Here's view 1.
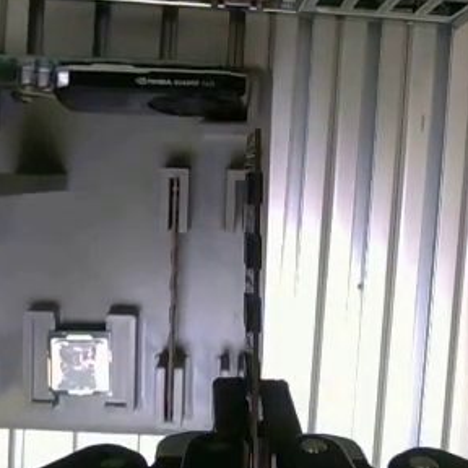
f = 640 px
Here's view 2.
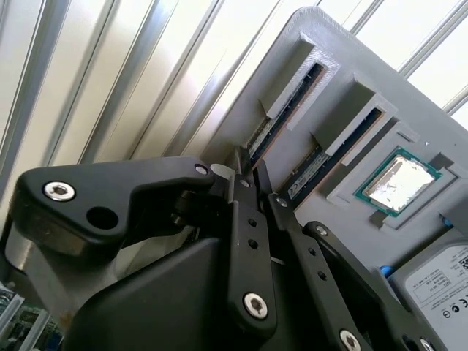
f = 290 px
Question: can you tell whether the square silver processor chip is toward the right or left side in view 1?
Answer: left

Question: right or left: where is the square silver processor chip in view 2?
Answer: right

